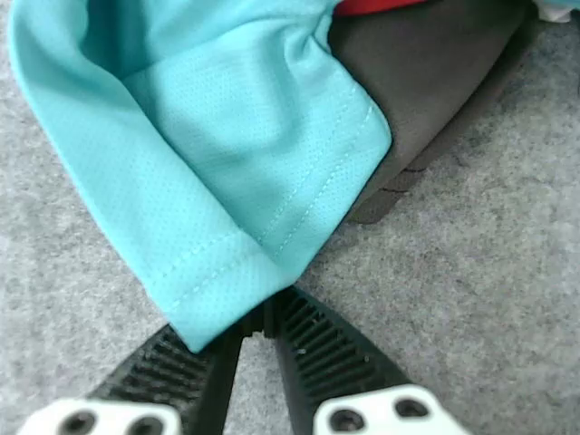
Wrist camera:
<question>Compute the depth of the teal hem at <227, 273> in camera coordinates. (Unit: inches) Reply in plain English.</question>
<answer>The estimated depth of the teal hem at <227, 273> from the camera is 4.0 in.</answer>
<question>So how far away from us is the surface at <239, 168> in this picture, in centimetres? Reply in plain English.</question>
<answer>The estimated depth of the surface at <239, 168> from the camera is 12.1 cm.</answer>
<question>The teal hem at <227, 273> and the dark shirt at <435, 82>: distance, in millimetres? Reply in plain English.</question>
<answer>The 3D distance between the teal hem at <227, 273> and the dark shirt at <435, 82> comes to 77 mm.</answer>
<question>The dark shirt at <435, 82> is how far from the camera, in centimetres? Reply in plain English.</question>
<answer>The dark shirt at <435, 82> has a depth from the camera of 11.5 cm.</answer>
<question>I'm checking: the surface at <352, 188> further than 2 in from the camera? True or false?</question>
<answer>True</answer>
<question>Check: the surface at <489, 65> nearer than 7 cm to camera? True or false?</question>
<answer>False</answer>
